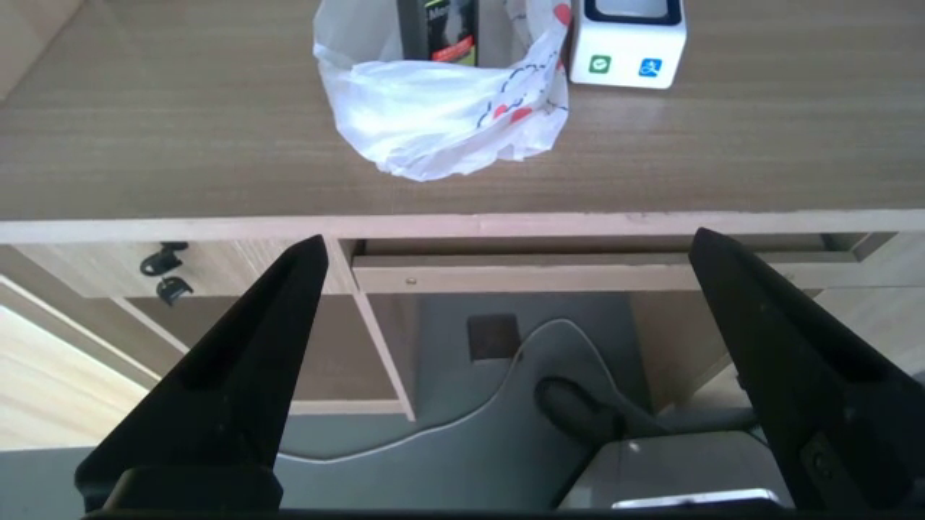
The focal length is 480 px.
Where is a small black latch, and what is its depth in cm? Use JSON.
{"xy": [175, 288], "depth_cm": 40.5}
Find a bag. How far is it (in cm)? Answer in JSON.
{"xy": [435, 117], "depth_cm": 31.9}
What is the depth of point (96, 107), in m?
0.41
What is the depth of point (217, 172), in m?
0.37
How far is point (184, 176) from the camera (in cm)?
36.7
